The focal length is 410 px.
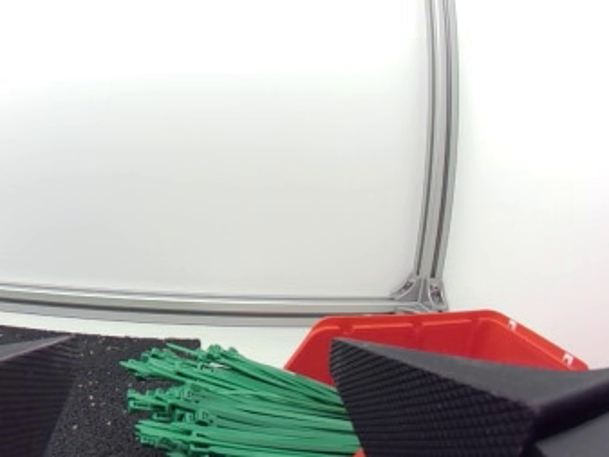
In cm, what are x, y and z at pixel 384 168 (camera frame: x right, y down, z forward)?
(13.2, -9.6, 66.1)

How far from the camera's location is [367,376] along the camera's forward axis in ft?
0.289

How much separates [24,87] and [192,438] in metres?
0.585

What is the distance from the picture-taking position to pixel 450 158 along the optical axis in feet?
2.090

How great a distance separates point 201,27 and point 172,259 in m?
0.361

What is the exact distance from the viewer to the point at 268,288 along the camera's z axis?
0.648 metres

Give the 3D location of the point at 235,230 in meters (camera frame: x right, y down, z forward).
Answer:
(-0.104, 0.003, 0.620)

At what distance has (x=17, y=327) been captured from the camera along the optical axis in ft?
1.429

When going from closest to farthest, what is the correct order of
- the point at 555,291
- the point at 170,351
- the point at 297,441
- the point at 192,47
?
the point at 297,441
the point at 170,351
the point at 555,291
the point at 192,47

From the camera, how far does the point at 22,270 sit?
54.6 cm

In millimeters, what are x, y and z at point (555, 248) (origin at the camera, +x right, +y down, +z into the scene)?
(306, 20, 426)

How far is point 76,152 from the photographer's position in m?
0.541

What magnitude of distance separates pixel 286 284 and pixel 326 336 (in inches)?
12.97

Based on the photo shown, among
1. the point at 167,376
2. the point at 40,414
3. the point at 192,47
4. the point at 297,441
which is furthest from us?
the point at 192,47

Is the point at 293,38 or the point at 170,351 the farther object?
the point at 293,38

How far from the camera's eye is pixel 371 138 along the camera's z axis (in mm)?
647

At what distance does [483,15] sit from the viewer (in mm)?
532

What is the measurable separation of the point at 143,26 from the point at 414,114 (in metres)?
0.454

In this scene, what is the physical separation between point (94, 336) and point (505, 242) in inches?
21.96

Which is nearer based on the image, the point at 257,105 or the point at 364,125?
the point at 257,105

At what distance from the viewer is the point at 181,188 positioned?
0.590 metres

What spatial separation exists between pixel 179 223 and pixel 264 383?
0.367 m

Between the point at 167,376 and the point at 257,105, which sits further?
the point at 257,105
